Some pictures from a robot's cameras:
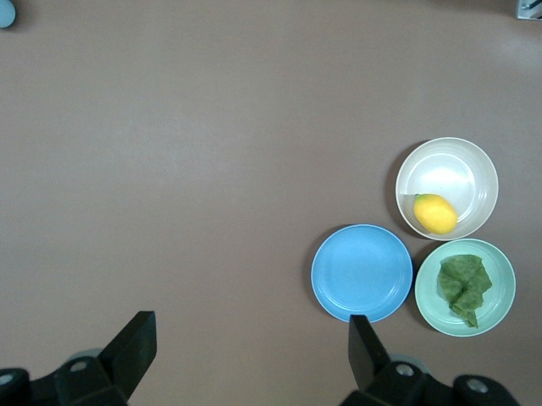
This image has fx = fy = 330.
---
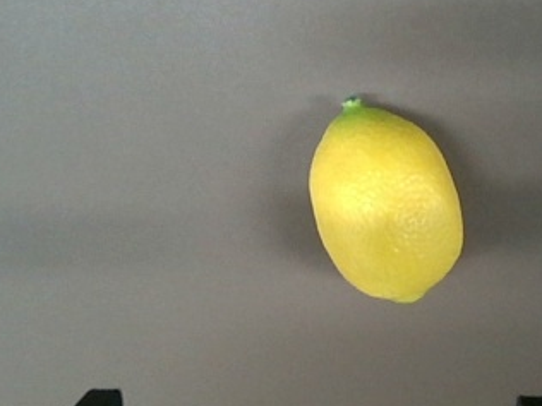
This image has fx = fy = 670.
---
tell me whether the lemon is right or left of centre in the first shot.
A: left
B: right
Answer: B
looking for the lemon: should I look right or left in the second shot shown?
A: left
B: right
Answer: B
